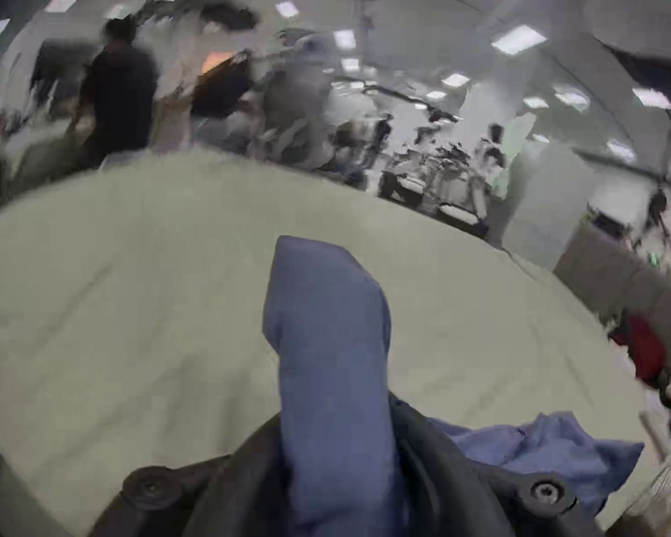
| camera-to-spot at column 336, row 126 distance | 43.3 inches |
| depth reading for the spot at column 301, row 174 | 40.6 inches |
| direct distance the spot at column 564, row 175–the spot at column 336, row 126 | 119.4 inches |
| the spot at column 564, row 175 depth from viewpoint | 84.6 inches |
